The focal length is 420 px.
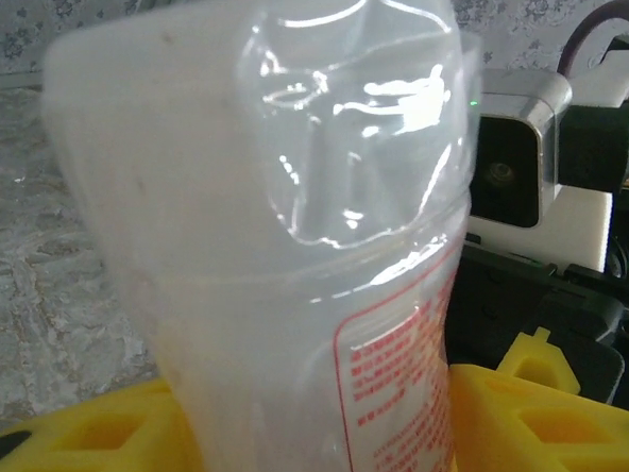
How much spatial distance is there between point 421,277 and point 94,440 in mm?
61

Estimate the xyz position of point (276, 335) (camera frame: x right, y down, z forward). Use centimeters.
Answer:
(-0.6, 1.5, 6.2)

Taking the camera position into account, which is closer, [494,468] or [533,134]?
[494,468]

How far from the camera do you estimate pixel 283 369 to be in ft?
0.211

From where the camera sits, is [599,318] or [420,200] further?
[599,318]

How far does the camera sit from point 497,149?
114 millimetres

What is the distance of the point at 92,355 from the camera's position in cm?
43.1

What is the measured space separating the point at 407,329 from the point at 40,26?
0.681 metres

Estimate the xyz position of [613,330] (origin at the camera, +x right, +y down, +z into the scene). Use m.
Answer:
(0.087, 0.027, 0.117)

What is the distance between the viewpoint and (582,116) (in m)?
0.106

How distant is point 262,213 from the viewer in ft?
0.174

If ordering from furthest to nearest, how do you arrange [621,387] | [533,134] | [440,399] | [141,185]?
[621,387] → [533,134] → [440,399] → [141,185]

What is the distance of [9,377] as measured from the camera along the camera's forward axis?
37.9 cm

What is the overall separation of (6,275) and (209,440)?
458 millimetres

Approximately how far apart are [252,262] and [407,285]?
0.028 m

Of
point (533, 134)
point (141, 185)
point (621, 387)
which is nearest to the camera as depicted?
point (141, 185)

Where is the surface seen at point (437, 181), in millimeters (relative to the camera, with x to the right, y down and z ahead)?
(20, -9, 66)

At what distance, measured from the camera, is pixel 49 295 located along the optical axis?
437 mm

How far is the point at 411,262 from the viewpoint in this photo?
0.209ft

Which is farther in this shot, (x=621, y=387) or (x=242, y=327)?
(x=621, y=387)

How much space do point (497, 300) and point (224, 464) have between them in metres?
0.110

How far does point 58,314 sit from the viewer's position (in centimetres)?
43.3

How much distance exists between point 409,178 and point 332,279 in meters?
0.019
